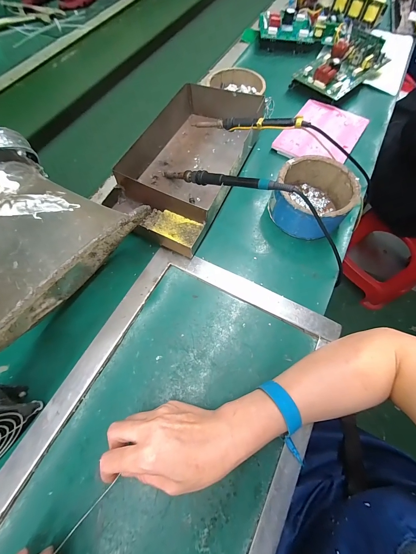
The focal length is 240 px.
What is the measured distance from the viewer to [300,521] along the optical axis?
0.31 metres

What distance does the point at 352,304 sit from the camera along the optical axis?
113.5 cm

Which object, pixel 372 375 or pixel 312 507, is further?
pixel 312 507

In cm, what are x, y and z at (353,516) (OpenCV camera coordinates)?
(13.2, 21.7, 21.8)

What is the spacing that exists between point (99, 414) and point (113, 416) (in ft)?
0.06

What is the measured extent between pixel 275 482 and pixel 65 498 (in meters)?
0.23

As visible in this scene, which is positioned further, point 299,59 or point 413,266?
point 413,266

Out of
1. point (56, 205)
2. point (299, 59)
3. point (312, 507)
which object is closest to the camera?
point (56, 205)

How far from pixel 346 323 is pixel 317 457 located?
2.971 feet

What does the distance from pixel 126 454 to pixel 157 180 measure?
0.40 m

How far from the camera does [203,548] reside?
0.25m

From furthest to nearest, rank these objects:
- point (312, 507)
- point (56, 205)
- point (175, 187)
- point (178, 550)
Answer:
point (175, 187)
point (312, 507)
point (178, 550)
point (56, 205)

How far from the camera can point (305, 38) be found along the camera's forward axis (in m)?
0.62

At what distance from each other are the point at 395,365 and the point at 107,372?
34.0 cm

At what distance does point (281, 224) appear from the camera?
397mm

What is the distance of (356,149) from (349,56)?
0.25 meters

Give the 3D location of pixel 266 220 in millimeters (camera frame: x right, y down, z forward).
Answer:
(100, -97, 410)

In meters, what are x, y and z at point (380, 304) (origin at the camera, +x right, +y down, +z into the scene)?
(0.795, 0.127, 1.112)

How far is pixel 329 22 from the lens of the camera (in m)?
0.64

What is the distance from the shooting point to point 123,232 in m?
0.34

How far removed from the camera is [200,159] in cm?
45.8

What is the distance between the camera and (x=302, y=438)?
11.06 inches
